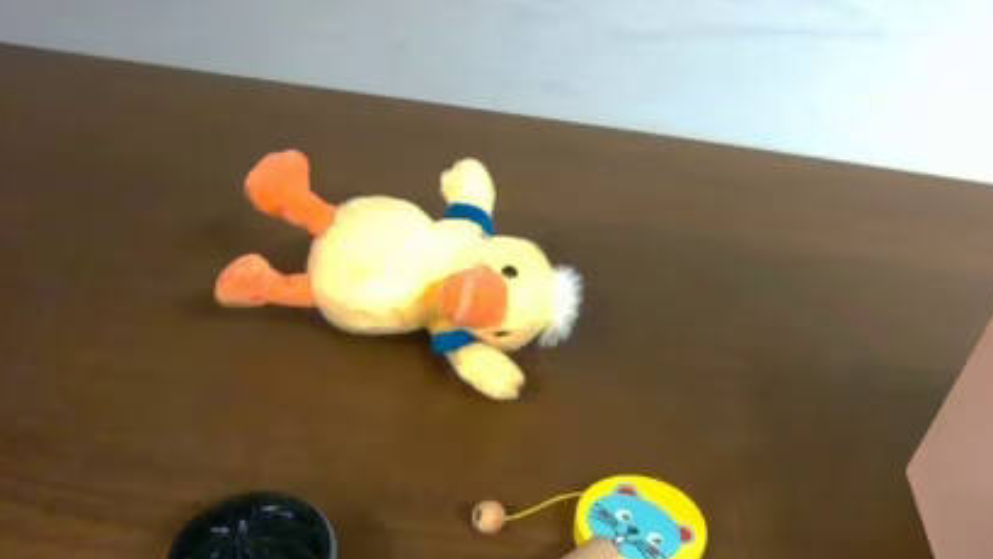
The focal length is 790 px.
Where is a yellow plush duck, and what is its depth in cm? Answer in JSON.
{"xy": [410, 274], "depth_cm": 33.7}
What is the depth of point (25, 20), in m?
0.58
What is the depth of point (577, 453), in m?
0.33
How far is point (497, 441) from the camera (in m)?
0.33
